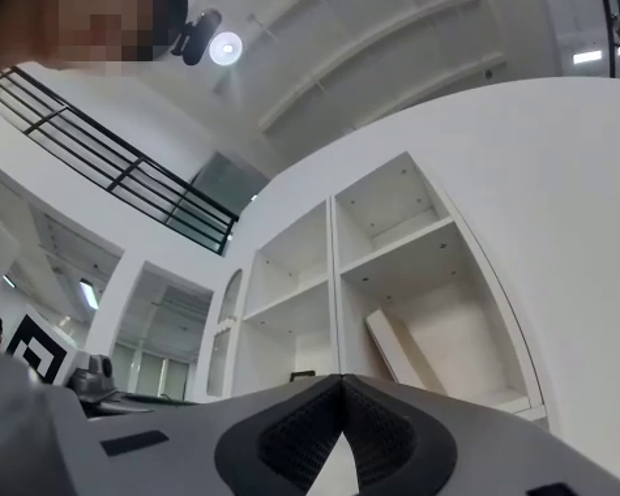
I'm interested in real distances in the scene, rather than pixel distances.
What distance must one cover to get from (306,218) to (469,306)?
58.8cm

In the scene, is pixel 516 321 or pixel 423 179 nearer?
pixel 516 321

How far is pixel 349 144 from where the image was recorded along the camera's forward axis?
154.4 cm

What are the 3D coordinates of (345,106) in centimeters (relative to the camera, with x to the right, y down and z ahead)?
(57.4, -276.2, 343.1)

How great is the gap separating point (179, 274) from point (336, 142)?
1901 mm

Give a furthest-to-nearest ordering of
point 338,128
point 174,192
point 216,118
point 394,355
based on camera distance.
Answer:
point 338,128 → point 216,118 → point 174,192 → point 394,355

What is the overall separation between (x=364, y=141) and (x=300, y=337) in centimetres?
139.4

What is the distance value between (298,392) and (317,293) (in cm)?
41.1

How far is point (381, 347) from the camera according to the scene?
13.59 inches

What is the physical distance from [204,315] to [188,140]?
2714 millimetres

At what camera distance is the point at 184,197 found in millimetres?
2769

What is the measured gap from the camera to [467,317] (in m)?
0.360

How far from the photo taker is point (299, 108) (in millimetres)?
3542

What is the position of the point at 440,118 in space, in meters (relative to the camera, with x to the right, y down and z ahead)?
(0.722, -0.800, 0.913)

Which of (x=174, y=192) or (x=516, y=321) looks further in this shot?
(x=174, y=192)

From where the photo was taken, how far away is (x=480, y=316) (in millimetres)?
338

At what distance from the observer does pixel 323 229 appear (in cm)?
75.3

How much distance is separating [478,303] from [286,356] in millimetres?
672

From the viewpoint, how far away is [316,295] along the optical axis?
49.9 centimetres

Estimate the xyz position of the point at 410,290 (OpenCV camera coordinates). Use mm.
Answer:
(260, 108, 459)

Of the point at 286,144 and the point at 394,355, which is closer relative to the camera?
the point at 394,355

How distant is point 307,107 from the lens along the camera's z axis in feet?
11.519

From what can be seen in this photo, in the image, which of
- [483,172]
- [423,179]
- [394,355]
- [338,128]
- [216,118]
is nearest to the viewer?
[394,355]
